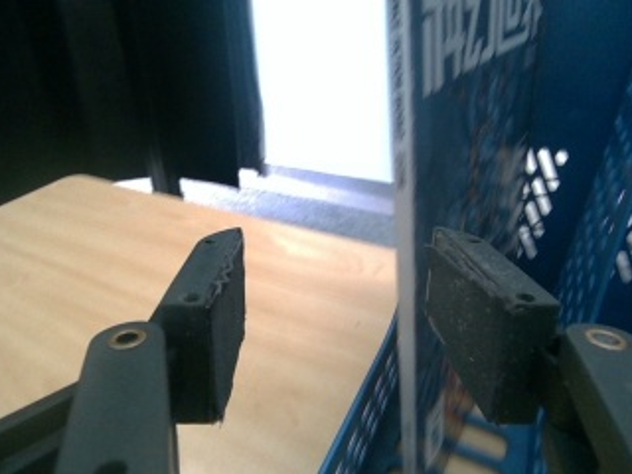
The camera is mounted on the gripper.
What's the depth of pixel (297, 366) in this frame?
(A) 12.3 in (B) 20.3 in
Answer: A
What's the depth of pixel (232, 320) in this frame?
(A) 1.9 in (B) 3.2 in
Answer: B
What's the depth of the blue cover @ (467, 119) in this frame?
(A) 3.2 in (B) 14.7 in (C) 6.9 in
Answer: C
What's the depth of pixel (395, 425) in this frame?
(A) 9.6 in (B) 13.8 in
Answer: A
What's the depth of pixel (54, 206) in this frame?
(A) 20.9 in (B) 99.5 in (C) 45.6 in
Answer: A
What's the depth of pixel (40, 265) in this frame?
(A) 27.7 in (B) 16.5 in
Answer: B
